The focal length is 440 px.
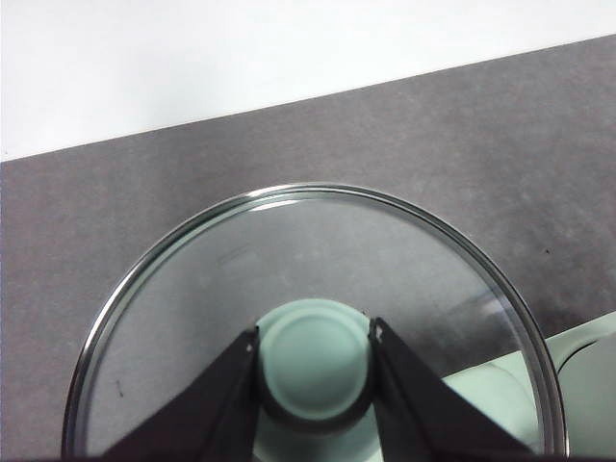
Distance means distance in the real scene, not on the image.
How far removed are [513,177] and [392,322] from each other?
25.5cm

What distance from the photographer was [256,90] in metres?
0.524

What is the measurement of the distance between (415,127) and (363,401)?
50.6cm

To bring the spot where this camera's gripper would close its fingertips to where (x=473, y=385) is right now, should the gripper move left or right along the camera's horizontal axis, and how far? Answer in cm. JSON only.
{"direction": "right", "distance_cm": 11.1}

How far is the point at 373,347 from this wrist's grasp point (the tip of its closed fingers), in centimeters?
2.4

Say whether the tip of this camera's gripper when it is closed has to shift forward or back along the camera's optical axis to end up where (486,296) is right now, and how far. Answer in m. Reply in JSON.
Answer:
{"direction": "forward", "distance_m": 0.038}

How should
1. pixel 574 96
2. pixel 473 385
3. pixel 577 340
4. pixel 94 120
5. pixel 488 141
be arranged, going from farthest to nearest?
pixel 574 96 → pixel 488 141 → pixel 94 120 → pixel 577 340 → pixel 473 385

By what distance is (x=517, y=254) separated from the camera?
0.482 m

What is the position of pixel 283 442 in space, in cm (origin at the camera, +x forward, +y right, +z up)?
(10.5, -0.8, -5.0)

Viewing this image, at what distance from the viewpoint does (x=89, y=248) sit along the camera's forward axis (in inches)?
17.52

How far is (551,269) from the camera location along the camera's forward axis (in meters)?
0.477

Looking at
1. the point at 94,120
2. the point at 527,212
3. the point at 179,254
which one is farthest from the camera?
the point at 527,212

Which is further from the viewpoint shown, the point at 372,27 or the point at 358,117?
the point at 358,117

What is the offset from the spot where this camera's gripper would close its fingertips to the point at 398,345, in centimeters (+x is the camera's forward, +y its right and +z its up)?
(-2.2, 1.8, 0.3)

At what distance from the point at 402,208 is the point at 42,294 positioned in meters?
0.388

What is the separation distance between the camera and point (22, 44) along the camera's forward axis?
14.76 inches

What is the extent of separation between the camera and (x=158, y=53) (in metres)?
0.431

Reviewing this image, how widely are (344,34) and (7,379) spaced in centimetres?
47.5

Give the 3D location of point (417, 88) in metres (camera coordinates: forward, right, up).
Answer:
(0.596, 0.139, 0.195)

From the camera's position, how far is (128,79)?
0.446m

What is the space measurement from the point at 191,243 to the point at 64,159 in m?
0.415

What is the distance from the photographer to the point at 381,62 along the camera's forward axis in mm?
559

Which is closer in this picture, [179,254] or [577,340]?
[179,254]

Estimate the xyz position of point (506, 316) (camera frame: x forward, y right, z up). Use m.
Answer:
(0.156, 0.068, -0.030)

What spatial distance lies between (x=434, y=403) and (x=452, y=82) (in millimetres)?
602

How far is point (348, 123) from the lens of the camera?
0.558 m

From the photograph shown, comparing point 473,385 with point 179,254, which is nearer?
point 179,254
